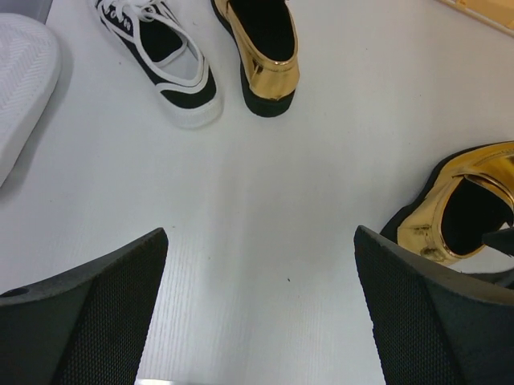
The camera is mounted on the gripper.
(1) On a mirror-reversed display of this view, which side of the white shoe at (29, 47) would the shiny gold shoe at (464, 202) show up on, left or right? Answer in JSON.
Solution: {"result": "left"}
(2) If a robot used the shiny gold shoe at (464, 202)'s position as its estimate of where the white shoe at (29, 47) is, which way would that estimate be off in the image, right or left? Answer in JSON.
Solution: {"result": "right"}
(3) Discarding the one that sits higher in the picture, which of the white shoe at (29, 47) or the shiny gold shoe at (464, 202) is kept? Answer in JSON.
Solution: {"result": "the shiny gold shoe"}
